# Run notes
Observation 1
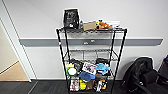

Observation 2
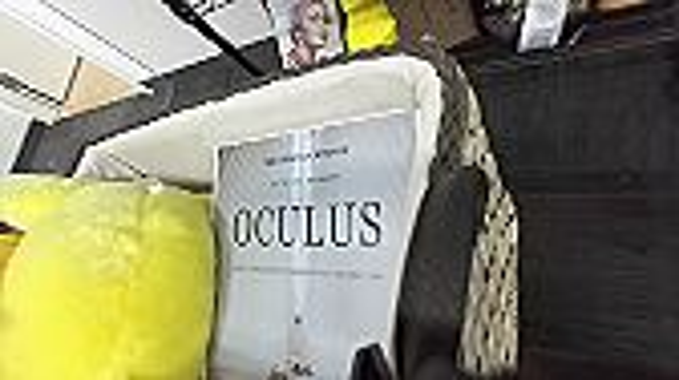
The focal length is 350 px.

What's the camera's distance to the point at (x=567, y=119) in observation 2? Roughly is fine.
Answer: 82 cm
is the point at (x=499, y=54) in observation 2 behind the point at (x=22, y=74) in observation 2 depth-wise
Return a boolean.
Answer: false
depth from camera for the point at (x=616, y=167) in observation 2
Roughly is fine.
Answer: 74 cm
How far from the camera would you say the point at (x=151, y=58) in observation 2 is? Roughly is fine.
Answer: 160 cm
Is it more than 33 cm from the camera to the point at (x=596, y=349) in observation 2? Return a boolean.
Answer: true
